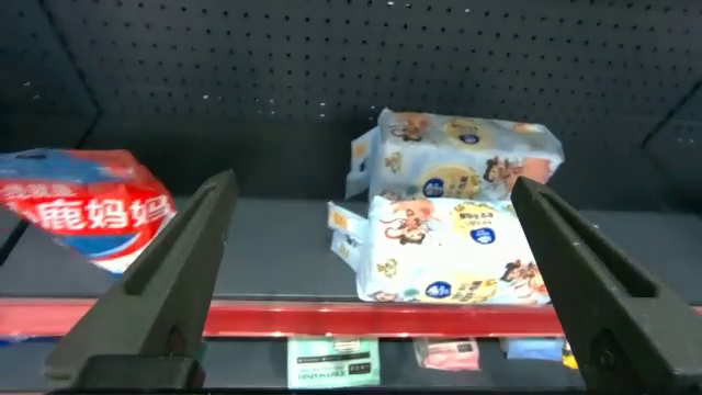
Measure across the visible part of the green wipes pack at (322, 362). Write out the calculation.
Real span ≈ 16.2 cm
Opposite edges: (287, 362), (378, 362)
Span in pixels = 378 − 287 = 91 px
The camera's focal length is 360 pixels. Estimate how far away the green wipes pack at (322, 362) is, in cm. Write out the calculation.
Distance from the camera = focal length × real span ÷ span in pixels = 360 × 16.2 ÷ 91 = 64.1 cm
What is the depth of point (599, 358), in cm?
8.3
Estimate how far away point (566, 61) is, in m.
0.50
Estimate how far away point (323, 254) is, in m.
0.40
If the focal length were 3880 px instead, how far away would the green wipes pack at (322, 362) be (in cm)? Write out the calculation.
Distance from the camera = focal length × real span ÷ span in pixels = 3880 × 16.2 ÷ 91 = 690.7 cm
